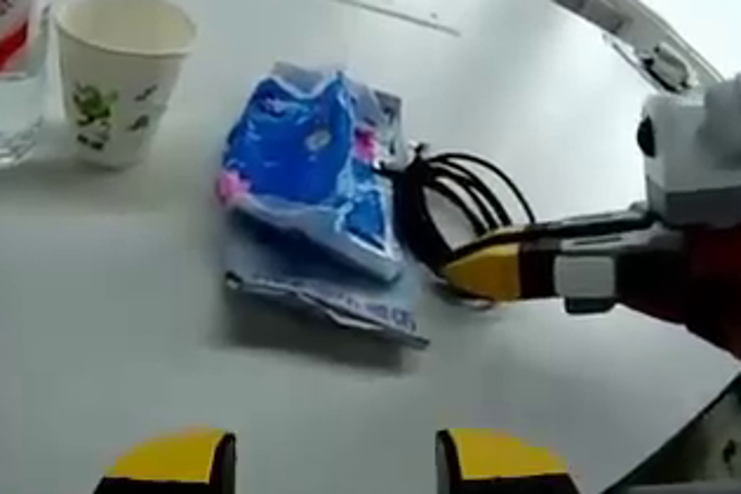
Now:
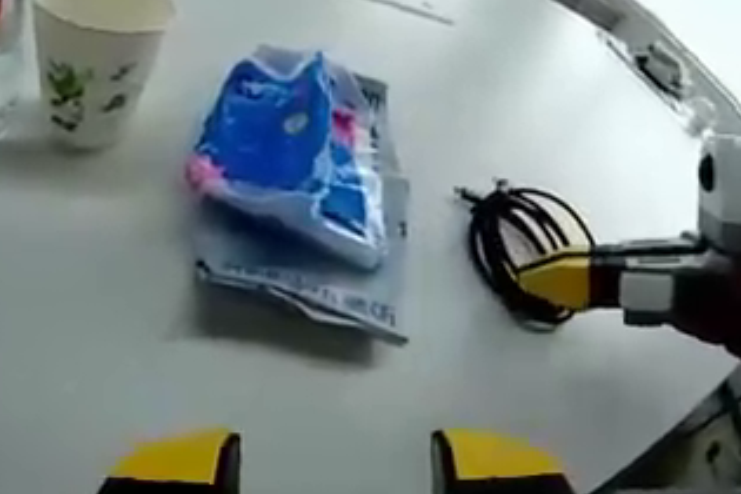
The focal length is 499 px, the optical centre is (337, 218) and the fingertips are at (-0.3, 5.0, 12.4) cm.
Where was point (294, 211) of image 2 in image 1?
[319, 225]
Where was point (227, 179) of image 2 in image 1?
[254, 194]
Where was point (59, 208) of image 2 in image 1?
[86, 224]
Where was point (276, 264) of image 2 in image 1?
[301, 275]
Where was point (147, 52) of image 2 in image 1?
[170, 74]
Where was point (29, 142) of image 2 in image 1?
[55, 161]
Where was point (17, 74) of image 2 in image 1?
[42, 96]
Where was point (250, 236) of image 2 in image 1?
[276, 248]
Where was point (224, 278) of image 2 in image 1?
[255, 287]
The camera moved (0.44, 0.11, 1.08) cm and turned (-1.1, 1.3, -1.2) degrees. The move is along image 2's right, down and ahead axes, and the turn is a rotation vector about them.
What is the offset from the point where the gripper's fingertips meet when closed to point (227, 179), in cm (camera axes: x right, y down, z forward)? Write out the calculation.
In image 1: (254, 194)
Lens distortion: too large to triangulate
Estimated depth: about 24.2 cm
Right of the camera: about -5.5 cm
Down from the camera: about -1.9 cm
From the fingertips = (right, down, depth) - fingertips = (-5.5, -1.9, 24.2) - (-0.3, 5.0, 12.4) = (-5.2, -6.9, 11.8) cm
Is that point where the fingertips would close? no
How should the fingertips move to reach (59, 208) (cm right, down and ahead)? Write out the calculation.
In image 1: (86, 224)
Lens distortion: too large to triangulate
Estimated depth: about 21.4 cm
Right of the camera: about -13.4 cm
Down from the camera: about -0.5 cm
From the fingertips = (right, down, depth) - fingertips = (-13.4, -0.5, 21.4) - (-0.3, 5.0, 12.4) = (-13.1, -5.5, 9.0) cm
Is that point where the fingertips would close? no
